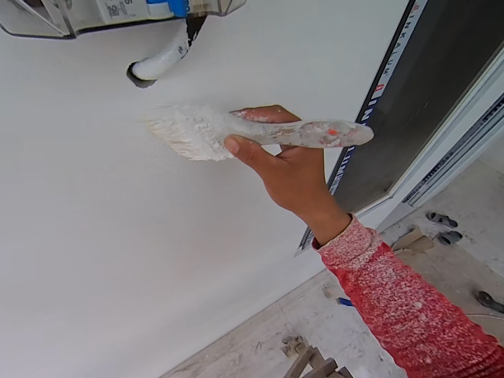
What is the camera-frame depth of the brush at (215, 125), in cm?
21.2
